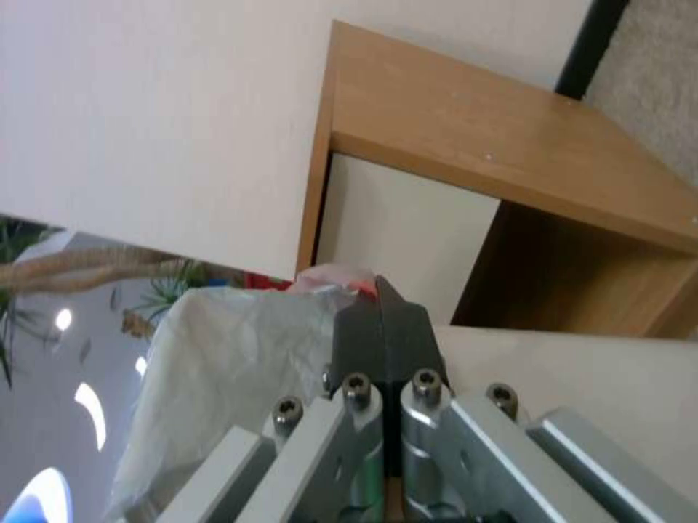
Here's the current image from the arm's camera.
1. Tell me by how much the spot at pixel (x=120, y=62) is farther from the camera than the spot at pixel (x=603, y=208).
(A) 7 in
(B) 19 in
(C) 4 in
(D) 11 in
(D)
2. Which sits in front relative to the camera, the spot at pixel (x=107, y=134) or the spot at pixel (x=314, y=244)?
(A) the spot at pixel (x=107, y=134)
(B) the spot at pixel (x=314, y=244)
(B)
3. Measure the spot at pixel (x=120, y=62) to the spot at pixel (x=94, y=25), straight line.
(A) 2 in
(B) 3 in
(A)
4. Estimate depth: the spot at pixel (x=94, y=25).
(A) 12 in
(B) 42 in
(C) 22 in
(D) 77 in
(C)
5. depth of the spot at pixel (x=51, y=56)
(A) 6 in
(B) 46 in
(C) 12 in
(D) 23 in
(D)
6. What is the distance between the camera and the spot at pixel (x=347, y=157)?
(A) 2 in
(B) 24 in
(C) 11 in
(D) 5 in
(C)
